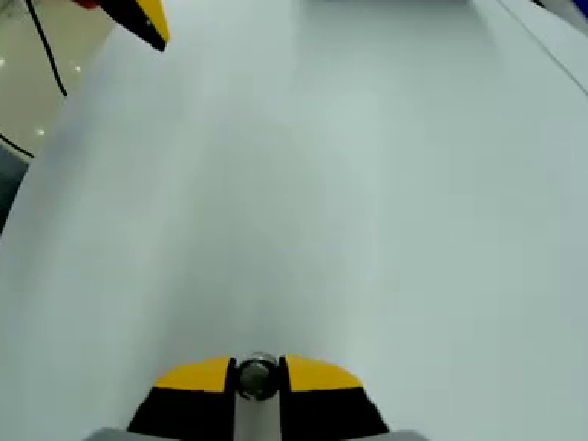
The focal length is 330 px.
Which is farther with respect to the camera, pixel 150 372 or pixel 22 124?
pixel 22 124

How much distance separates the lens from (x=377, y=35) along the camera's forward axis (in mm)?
247

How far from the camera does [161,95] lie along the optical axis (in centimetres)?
20.7

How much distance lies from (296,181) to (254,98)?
0.230 feet

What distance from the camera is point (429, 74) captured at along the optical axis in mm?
233

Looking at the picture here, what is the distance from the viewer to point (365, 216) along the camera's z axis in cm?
18.2

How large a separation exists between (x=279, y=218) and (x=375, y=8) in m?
0.248

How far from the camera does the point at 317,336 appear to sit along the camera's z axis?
0.511ft

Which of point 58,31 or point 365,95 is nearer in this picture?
point 365,95

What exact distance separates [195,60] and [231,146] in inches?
3.65

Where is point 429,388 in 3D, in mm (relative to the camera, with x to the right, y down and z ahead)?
(76, 91, 148)

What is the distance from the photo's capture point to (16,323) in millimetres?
138

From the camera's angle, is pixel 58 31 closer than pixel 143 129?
No

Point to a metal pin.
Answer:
(256, 375)

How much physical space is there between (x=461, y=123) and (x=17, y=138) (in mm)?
1695

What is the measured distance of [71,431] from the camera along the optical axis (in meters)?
0.121

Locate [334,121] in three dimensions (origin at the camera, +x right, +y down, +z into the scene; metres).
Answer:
(0.028, -0.065, 0.206)

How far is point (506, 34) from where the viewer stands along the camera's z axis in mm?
281
